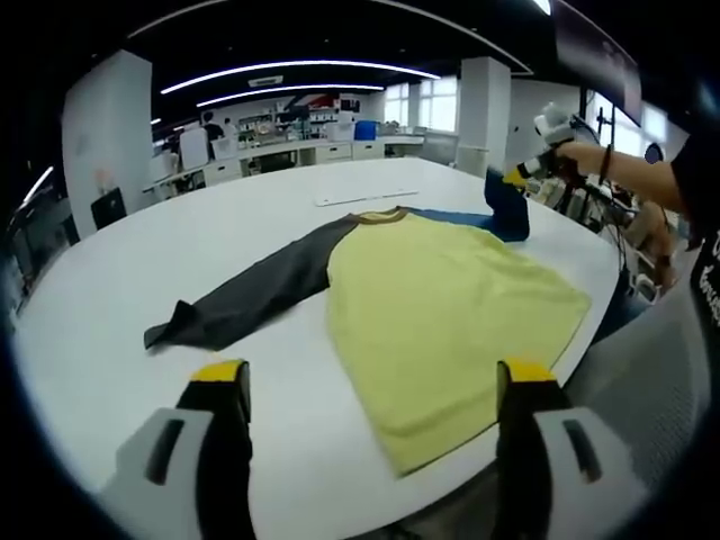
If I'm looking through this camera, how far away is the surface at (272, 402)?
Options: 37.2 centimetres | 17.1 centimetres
17.1 centimetres
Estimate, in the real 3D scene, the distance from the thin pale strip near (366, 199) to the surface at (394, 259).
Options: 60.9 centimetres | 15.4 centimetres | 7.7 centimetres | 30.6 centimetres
30.6 centimetres
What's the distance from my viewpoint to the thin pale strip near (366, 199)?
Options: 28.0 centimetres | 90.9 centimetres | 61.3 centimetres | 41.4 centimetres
61.3 centimetres
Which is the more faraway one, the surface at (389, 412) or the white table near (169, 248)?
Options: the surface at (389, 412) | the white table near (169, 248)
the white table near (169, 248)
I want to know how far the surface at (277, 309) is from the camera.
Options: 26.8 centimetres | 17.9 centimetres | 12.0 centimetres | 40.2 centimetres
26.8 centimetres
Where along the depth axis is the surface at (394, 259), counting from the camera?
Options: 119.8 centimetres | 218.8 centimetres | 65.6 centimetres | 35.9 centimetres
35.9 centimetres
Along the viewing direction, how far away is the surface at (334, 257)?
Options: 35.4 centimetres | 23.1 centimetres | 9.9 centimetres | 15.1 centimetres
35.4 centimetres
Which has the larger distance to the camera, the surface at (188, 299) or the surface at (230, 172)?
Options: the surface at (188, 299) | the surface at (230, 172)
the surface at (230, 172)
